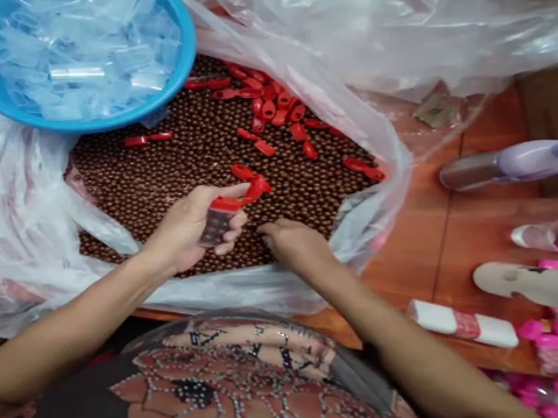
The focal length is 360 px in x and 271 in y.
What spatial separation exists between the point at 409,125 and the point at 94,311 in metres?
0.61

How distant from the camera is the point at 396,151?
1.794ft

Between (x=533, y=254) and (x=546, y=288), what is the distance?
0.531 ft

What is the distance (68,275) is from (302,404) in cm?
40.2

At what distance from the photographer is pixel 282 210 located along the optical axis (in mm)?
583

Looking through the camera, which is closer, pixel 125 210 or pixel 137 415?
pixel 137 415

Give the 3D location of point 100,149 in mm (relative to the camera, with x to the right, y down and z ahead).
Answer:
(-287, -129, 541)

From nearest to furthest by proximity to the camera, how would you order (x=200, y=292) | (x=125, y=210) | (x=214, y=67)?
(x=200, y=292)
(x=125, y=210)
(x=214, y=67)

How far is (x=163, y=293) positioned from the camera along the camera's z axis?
0.48 metres

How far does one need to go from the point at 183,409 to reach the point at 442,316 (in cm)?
54.9

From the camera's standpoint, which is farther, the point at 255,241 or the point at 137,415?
the point at 255,241

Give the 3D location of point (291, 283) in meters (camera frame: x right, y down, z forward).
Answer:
(0.012, 0.141, 0.548)

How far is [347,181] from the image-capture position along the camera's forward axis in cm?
61.0

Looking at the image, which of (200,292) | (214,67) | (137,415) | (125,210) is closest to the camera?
(137,415)

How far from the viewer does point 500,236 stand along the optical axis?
2.371 feet

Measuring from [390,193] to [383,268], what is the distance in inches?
6.45

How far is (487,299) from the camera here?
2.271 ft

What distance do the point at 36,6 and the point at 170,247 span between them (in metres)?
0.50

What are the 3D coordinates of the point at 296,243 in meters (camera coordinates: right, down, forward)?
(0.017, 0.058, 0.487)

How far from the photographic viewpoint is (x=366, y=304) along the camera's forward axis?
0.43m

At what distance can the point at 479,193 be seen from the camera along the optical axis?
0.70m

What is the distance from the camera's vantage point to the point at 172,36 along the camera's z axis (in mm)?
489
